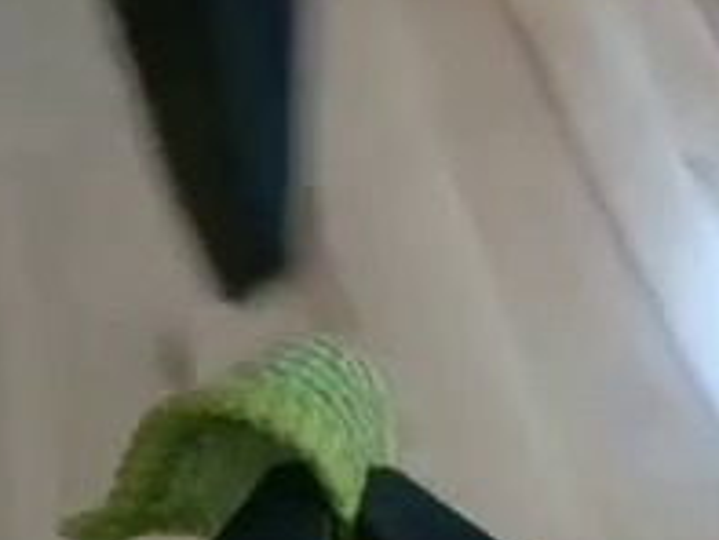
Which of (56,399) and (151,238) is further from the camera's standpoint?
(151,238)

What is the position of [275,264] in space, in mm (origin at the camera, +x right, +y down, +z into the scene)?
(-7, 0, 102)

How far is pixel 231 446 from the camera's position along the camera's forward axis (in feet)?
0.37

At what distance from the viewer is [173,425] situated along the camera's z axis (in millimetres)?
116

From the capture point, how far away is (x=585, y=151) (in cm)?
37.8

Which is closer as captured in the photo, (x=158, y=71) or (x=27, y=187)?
(x=158, y=71)

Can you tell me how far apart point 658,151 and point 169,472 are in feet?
0.99

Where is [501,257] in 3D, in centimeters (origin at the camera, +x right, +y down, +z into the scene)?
(3.8, -0.3, 33.5)

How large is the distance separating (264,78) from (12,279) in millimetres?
186

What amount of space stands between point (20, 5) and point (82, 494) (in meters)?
0.16

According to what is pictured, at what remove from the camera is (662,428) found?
0.31 m

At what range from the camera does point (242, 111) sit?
10.2 centimetres

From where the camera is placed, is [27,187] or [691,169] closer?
[27,187]

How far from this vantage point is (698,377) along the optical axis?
0.33 metres

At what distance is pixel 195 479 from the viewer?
11.6cm

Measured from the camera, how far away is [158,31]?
0.377ft

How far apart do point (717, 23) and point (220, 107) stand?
38.7 cm

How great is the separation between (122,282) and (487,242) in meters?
0.11

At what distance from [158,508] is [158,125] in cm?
3.9

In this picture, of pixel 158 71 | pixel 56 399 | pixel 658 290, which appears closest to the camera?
pixel 158 71

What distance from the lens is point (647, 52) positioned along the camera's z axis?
1.396 feet

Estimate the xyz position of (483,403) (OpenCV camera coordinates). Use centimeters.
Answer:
(3.0, 3.3, 29.9)

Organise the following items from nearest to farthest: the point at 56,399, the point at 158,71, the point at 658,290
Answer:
the point at 158,71, the point at 56,399, the point at 658,290
